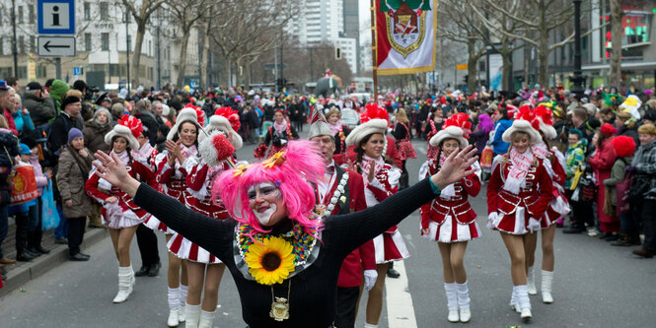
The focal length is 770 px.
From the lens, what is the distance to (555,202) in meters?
7.08

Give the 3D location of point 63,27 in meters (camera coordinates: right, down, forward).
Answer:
(-3.79, -1.96, 11.05)

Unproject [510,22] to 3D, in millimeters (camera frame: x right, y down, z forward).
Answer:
(11875, -9243, 50219)

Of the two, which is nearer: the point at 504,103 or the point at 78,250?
the point at 78,250

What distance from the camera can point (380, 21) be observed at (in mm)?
11141

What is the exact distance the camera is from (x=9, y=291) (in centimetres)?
797

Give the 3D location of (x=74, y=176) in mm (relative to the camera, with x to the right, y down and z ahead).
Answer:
(-3051, 154, 9289)

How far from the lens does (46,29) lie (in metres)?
11.0

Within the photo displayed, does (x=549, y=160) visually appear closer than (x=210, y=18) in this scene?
Yes

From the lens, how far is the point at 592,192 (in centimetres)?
1104

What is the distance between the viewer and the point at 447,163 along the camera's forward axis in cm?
327

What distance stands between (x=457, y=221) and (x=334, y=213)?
204cm

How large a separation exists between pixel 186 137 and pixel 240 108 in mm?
25669

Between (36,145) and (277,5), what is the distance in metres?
47.2

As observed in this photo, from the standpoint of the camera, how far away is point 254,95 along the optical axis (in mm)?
45375

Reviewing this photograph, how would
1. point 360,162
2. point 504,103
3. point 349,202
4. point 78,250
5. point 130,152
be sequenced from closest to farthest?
point 349,202 < point 360,162 < point 130,152 < point 78,250 < point 504,103

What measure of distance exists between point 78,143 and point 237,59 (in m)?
55.1

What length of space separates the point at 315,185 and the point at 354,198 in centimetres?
78

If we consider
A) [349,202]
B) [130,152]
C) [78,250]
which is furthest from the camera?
[78,250]

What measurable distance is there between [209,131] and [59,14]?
18.9 ft

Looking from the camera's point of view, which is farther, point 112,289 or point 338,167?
point 112,289

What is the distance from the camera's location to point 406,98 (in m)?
57.4

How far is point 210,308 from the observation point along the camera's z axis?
5.89 metres
